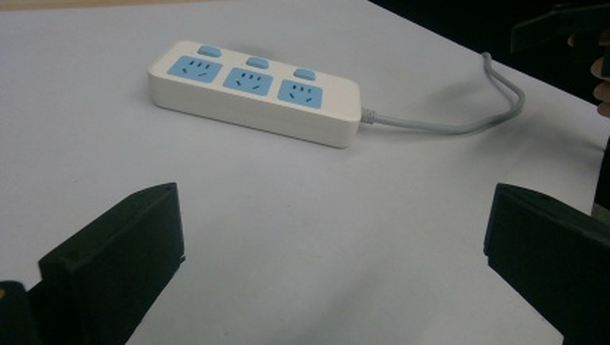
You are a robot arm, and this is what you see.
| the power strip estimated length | 0.166 meters |
